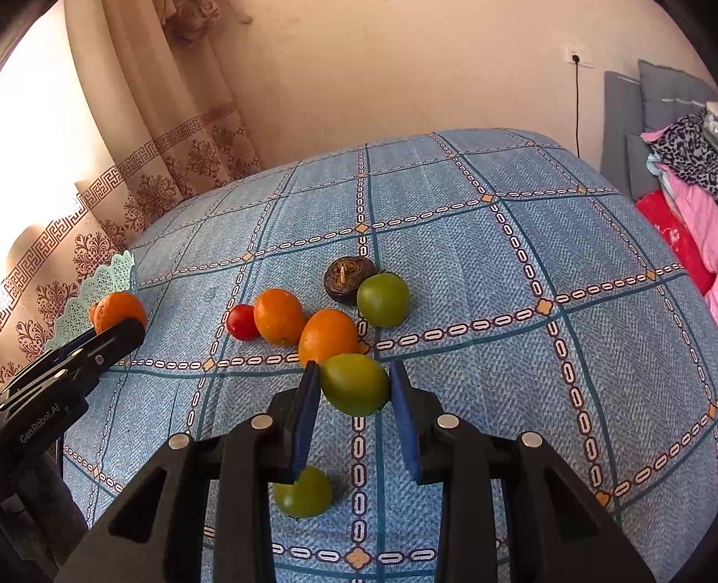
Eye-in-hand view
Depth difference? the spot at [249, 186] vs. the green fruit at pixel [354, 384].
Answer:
13.3in
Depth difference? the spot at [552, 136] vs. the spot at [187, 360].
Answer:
27.8in
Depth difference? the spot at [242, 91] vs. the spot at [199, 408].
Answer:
27.6in
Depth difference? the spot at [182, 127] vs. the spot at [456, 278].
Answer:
17.0in
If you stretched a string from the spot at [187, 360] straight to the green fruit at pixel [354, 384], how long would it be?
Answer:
7.1in
